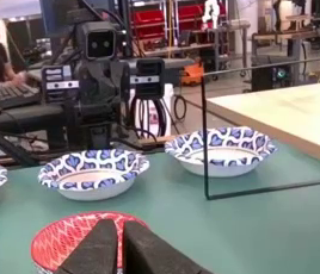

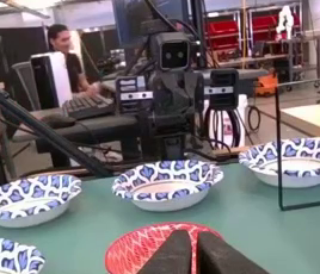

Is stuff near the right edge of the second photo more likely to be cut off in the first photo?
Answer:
no
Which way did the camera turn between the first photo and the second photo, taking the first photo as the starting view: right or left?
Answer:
left
